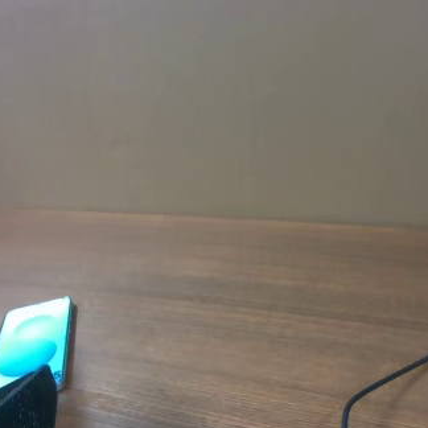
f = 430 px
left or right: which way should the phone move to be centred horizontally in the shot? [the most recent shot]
right
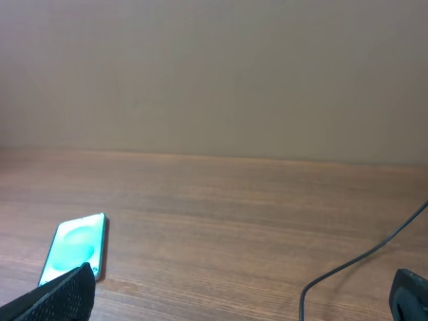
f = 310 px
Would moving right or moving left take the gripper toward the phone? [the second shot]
left
